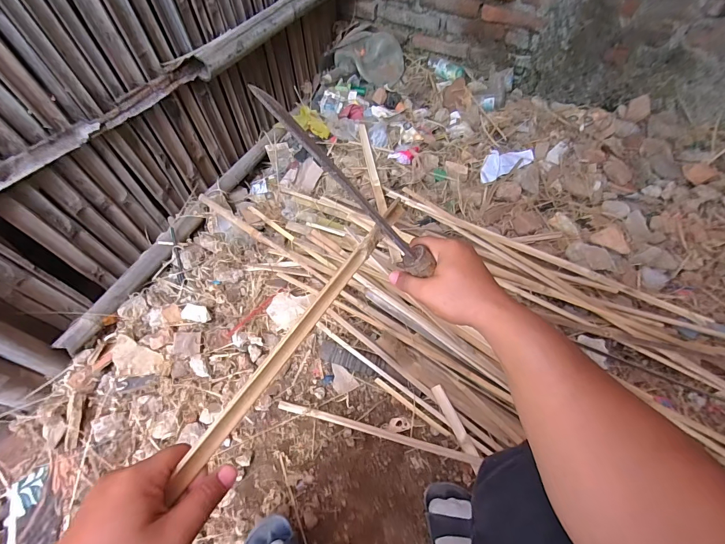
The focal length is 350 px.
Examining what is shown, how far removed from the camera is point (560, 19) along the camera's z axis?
3.530 ft

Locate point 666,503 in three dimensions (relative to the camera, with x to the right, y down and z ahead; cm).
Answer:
(19.3, 14.6, 22.2)

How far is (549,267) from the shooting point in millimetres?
846

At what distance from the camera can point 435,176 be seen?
1032mm

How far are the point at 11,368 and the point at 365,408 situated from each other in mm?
685

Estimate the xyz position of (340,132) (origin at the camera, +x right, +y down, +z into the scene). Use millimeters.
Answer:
(-72, -450, 1131)

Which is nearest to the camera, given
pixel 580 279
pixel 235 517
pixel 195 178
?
pixel 235 517

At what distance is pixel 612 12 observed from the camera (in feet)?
3.356

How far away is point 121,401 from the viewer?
70.6cm

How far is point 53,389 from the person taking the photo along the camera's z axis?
71.5 centimetres

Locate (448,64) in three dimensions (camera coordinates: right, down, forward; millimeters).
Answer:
(312, -755, 1274)

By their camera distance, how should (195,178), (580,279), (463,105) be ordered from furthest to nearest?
(463,105)
(195,178)
(580,279)

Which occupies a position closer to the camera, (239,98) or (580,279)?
(580,279)

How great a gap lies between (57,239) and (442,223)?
33.78 inches

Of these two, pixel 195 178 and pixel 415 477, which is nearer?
pixel 415 477

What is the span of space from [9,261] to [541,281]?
107.9 centimetres

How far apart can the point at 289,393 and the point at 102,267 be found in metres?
0.509

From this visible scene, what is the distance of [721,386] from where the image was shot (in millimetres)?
670

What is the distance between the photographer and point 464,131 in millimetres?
1156

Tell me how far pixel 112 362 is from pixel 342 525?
22.39 inches

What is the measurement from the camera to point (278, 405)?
75.3 cm

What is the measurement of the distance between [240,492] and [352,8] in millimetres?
1556

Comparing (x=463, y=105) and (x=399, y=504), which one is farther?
(x=463, y=105)
